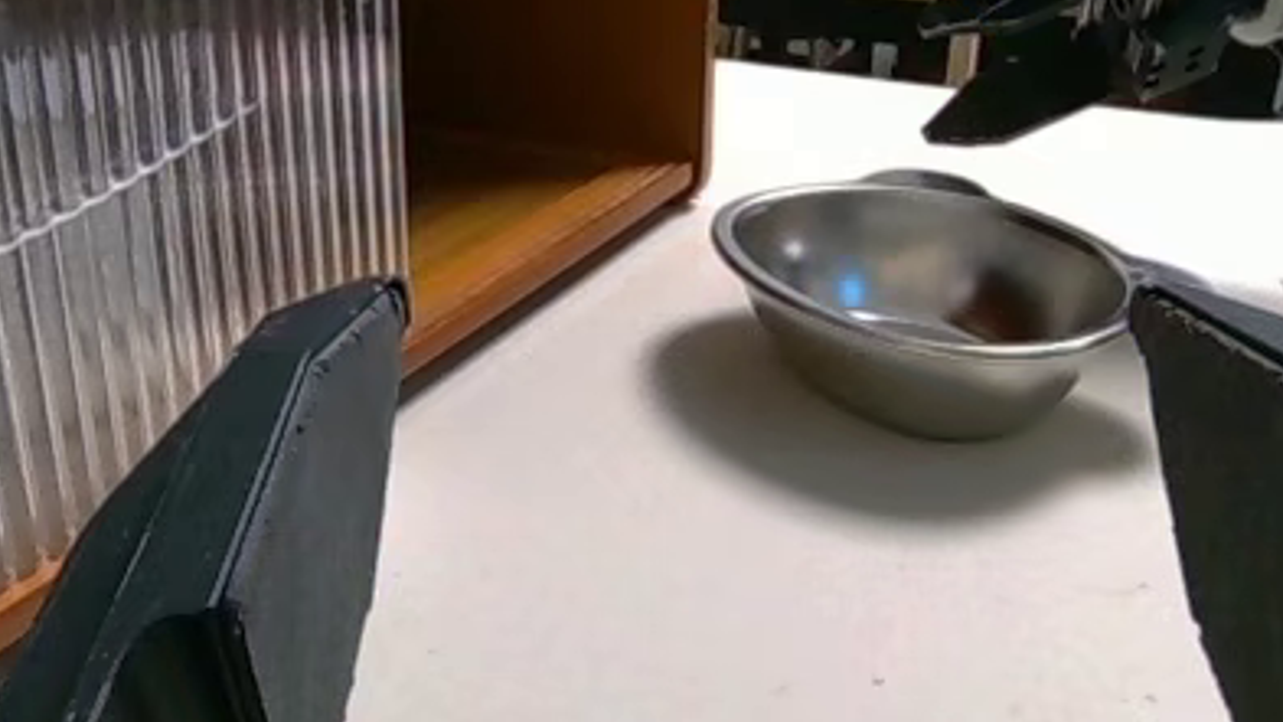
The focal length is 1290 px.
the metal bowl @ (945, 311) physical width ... 12.7 cm.
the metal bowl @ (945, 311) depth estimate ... 45.2 cm.
